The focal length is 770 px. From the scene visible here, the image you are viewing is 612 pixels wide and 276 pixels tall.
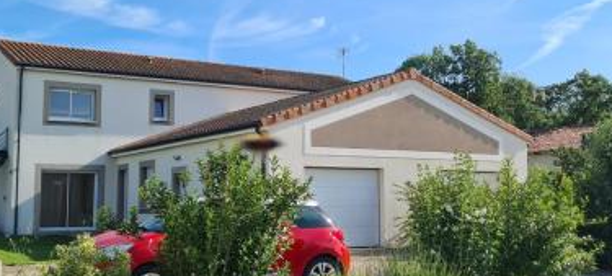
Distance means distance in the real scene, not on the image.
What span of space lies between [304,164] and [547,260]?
30.7 ft

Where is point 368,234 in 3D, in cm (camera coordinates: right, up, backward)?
(152, -235, -1880)

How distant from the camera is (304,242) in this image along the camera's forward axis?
11573 mm

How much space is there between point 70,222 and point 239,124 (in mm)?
9895

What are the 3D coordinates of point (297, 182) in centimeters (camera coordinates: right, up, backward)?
(-7, -41, -724)

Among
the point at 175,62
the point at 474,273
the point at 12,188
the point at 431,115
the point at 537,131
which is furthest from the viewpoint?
the point at 537,131

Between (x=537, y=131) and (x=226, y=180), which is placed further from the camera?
(x=537, y=131)

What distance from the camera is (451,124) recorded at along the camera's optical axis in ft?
65.8

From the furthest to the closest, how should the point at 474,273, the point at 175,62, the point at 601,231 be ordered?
the point at 175,62
the point at 601,231
the point at 474,273

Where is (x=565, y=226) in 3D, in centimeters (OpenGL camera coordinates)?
(316, -107, -922)

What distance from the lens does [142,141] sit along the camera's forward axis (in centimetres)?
2430

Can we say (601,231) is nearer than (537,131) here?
Yes

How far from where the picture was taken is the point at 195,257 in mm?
6809

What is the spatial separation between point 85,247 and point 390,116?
13233 mm

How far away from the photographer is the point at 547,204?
940cm

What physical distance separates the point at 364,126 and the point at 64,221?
11591 mm

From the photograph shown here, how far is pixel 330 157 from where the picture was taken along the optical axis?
18.2m

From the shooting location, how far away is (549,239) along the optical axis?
9.11 metres

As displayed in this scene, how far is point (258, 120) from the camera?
17447 mm

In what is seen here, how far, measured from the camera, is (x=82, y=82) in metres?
25.3

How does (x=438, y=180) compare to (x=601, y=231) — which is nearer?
(x=438, y=180)

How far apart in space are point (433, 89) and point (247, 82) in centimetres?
1009

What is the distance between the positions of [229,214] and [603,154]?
38.2 feet
